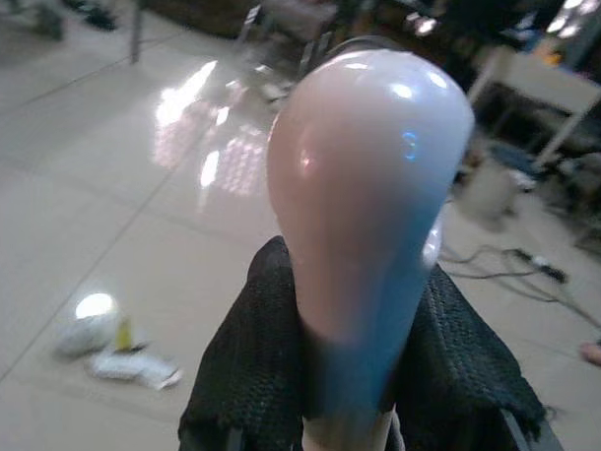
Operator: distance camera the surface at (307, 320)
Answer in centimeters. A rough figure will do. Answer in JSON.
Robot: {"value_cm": 6}
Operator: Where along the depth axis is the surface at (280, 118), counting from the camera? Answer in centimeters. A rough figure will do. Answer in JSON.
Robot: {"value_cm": 7}
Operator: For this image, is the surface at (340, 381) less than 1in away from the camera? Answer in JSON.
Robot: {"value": false}
